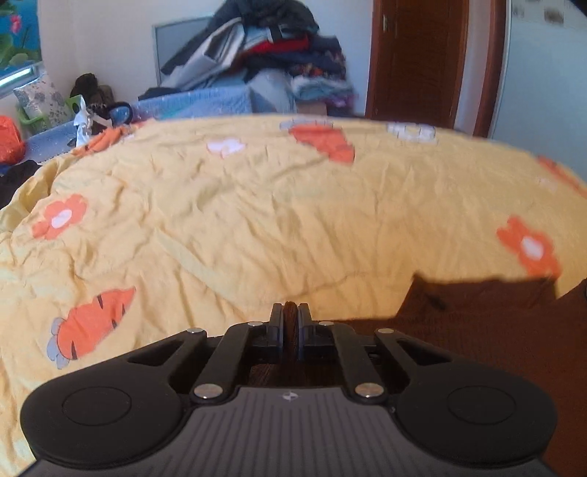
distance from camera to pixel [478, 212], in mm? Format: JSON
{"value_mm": 267}
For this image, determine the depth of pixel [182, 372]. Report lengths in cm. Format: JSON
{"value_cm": 7.0}
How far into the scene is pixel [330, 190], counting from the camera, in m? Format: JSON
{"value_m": 0.290}
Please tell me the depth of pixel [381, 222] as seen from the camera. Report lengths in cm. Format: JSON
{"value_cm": 25.1}
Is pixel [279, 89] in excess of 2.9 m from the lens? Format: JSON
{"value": false}
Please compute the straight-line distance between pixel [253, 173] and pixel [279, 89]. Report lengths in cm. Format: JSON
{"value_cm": 151.7}
